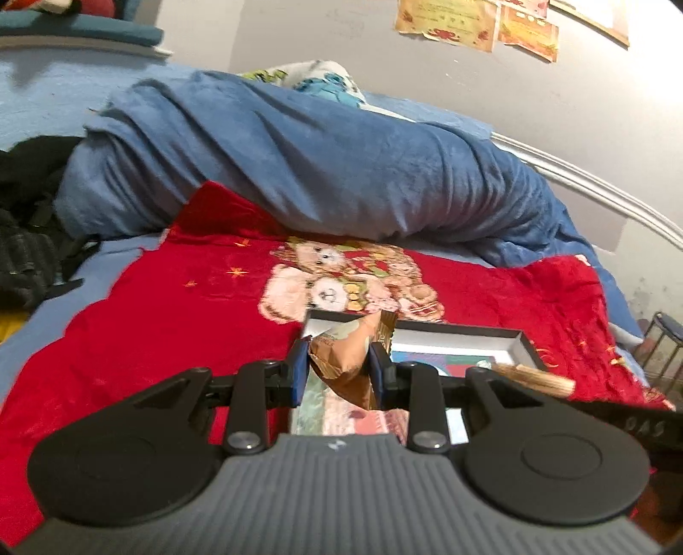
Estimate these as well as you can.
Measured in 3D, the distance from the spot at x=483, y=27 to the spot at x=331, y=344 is 51 inches.
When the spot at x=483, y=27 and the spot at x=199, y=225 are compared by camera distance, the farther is the spot at x=483, y=27.
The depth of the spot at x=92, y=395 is 9 inches.
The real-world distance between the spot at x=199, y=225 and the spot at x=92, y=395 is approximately 15 inches.
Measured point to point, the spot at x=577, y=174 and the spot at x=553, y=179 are 5 inches apart.
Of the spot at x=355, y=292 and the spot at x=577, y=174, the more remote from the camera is the spot at x=577, y=174.
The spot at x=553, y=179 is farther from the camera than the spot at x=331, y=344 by 33 inches.
